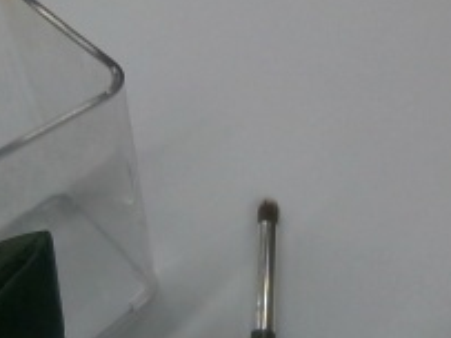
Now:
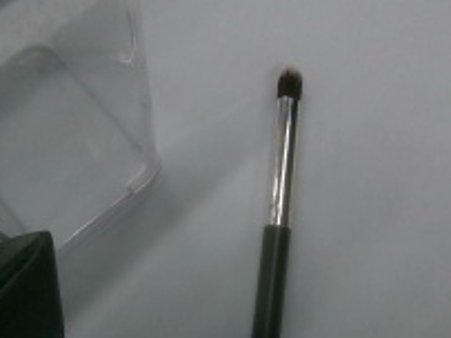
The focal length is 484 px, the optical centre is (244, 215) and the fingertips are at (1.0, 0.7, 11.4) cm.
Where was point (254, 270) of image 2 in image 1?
out of view
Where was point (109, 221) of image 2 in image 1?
[113, 335]
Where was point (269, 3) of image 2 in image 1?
[249, 151]
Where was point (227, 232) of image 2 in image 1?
out of view
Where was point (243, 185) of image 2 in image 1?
[230, 299]
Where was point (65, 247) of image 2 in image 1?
out of view
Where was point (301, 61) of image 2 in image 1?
[278, 193]
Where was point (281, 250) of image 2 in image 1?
out of view
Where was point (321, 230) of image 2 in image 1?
[304, 333]
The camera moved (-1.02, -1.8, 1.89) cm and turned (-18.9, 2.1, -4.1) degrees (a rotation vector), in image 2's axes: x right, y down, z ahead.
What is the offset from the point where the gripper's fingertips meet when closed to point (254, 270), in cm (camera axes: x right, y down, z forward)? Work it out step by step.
Match in image 1: out of view, so can't triangulate
Estimated depth ≈ 13.8 cm
Right of the camera = (x - centre x) × depth / focal length = (254 - 244) × 13.8 / 484 = 0.3 cm
Down from the camera = (y - centre y) × depth / focal length = (270 - 215) × 13.8 / 484 = 1.6 cm
Offset = (right, down, depth) - fingertips = (0.3, 1.6, 13.8) - (1.0, 0.7, 11.4) = (-0.7, 0.9, 2.4) cm
Between the fingers? no
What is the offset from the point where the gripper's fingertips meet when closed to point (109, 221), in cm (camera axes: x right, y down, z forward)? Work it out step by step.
Match in image 1: (113, 335)
Lens distortion: small
Without the rotation = (113, 335) rotated by (18.9, -2.1, 4.1) degrees = (94, 163)
Shift in y = 163 - 221 = -58 px
Pixels from centre = 163 - 215 = -52 px
Depth = (focal length × move down - pixels from centre × move ahead) / shift = (484 × (-1.8) - (-52) × 1.89) / (-58) = (-871.2 - (-98.28)) / (-58) = -772.92 / (-58) = 13.3 cm
Right of the camera = (x - centre x) × depth / focal length = (109 - 244) × 13.3 / 484 = -3.7 cm
Down from the camera = (y - centre y) × depth / focal length = (221 - 215) × 13.3 / 484 = 0.2 cm
Offset = (right, down, depth) - fingertips = (-3.7, 0.2, 13.3) - (1.0, 0.7, 11.4) = (-4.7, -0.5, 1.9) cm
Between the fingers? no
